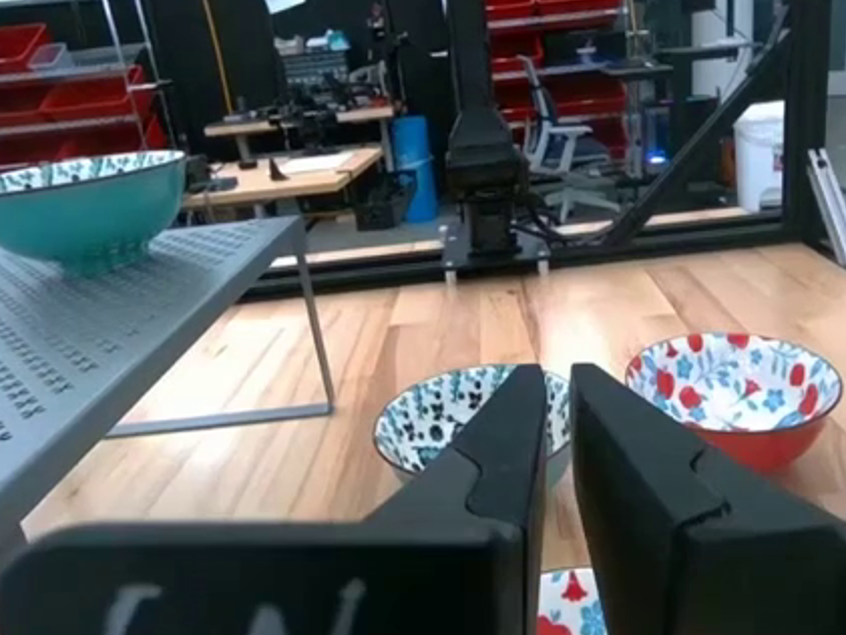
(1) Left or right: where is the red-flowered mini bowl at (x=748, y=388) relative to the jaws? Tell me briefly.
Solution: Relative to the gripper, the red-flowered mini bowl at (x=748, y=388) is on the right.
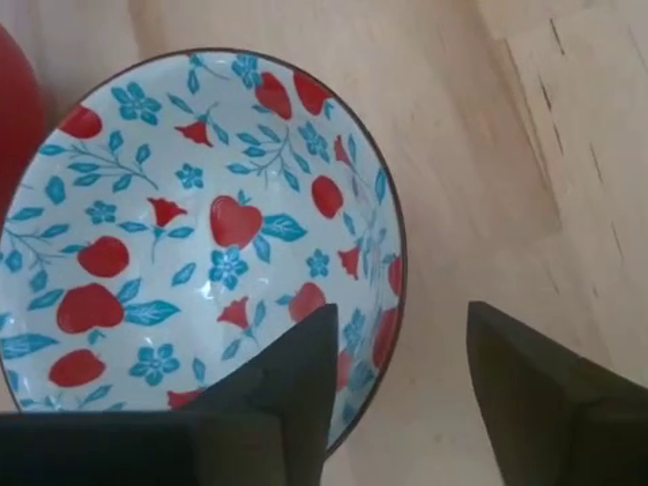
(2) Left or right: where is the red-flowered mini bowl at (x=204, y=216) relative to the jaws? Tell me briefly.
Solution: Relative to the gripper, the red-flowered mini bowl at (x=204, y=216) is on the left.
